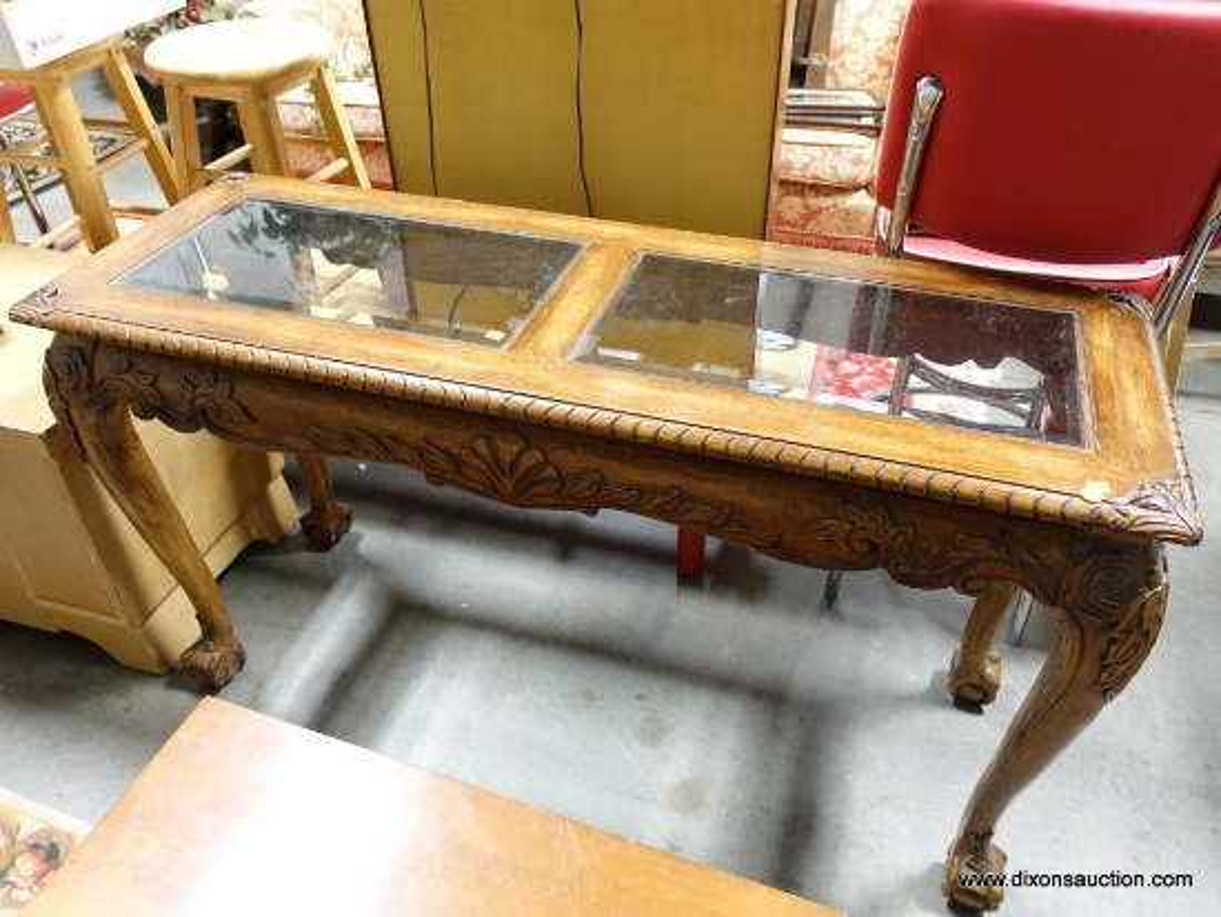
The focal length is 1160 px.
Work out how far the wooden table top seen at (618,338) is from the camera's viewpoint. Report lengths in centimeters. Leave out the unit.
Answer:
122.2
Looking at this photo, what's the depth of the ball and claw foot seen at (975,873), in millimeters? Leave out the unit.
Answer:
1373
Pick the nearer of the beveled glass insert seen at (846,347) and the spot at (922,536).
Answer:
spot at (922,536)
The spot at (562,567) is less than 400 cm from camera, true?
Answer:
yes
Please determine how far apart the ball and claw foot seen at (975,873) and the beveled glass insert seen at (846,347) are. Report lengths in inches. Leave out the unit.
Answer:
25.5
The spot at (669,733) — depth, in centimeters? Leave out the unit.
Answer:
160.6
